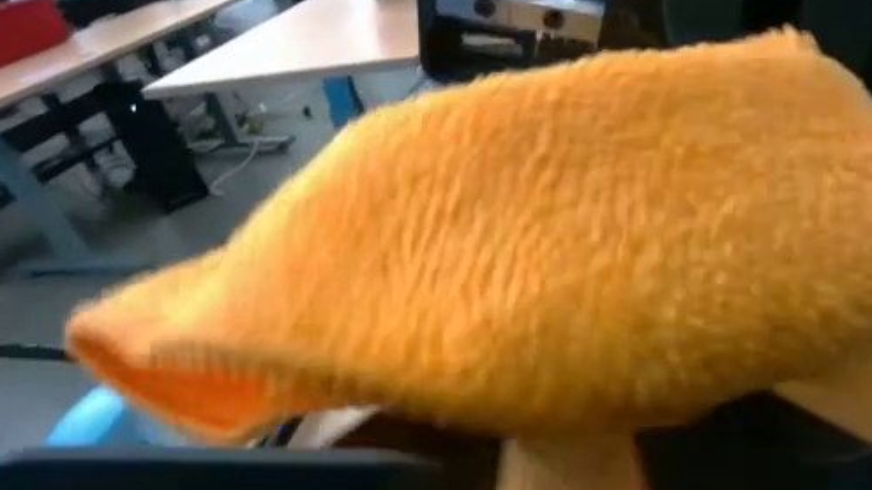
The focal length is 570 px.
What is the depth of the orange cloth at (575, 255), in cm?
6.9
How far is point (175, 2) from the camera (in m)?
3.37
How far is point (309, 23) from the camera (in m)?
1.79
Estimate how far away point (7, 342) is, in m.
2.29
